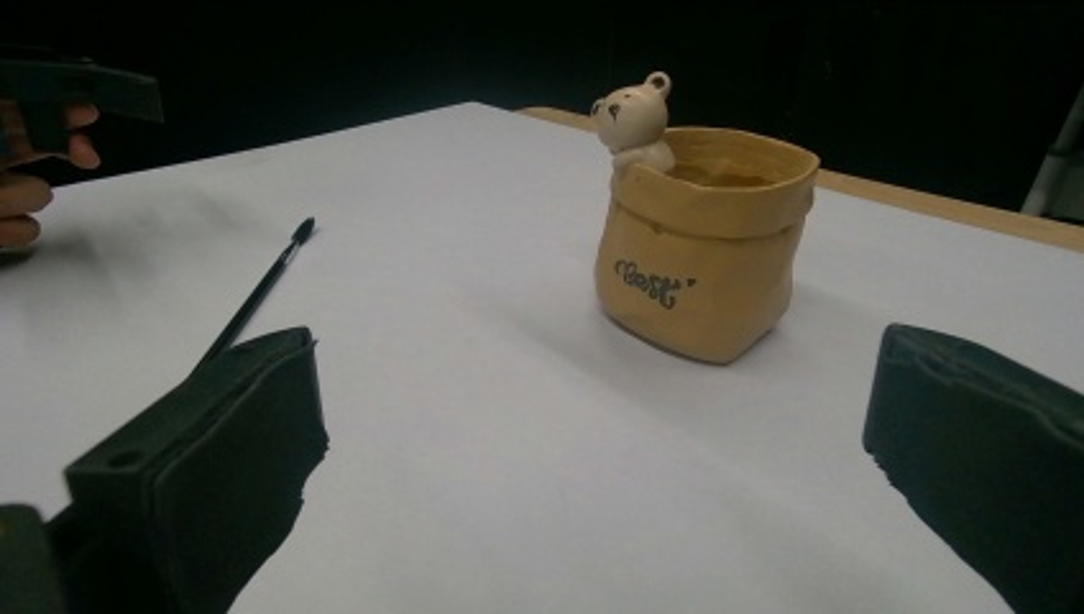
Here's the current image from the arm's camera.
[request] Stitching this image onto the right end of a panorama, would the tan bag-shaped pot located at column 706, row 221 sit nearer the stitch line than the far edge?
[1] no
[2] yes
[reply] 1
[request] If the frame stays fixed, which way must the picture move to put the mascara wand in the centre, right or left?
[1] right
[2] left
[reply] 1
